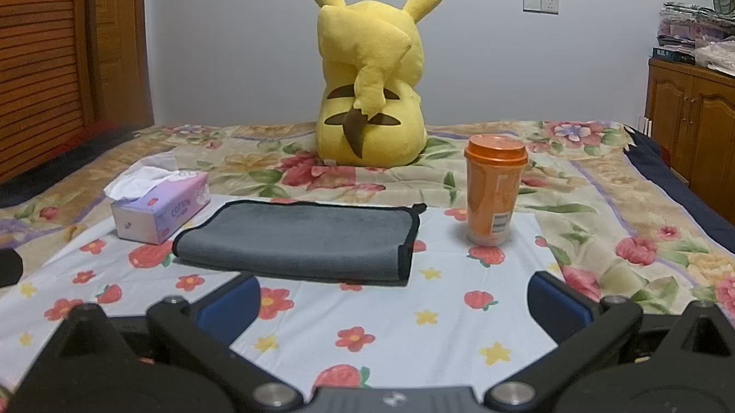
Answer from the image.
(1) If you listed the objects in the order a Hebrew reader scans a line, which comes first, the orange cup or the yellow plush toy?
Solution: the orange cup
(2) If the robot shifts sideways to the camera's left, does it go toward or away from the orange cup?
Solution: away from
